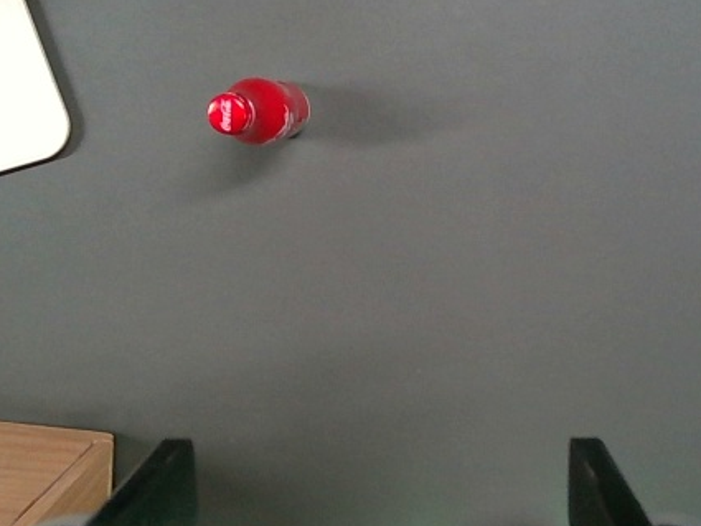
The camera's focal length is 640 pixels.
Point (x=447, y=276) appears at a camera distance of 25.2 inches.
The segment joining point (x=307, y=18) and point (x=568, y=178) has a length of 11.6 inches.
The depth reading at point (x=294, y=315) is 25.9 inches.
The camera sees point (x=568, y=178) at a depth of 23.9 inches.
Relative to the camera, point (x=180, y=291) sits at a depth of 26.0 inches.
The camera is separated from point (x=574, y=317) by 25.2 inches.
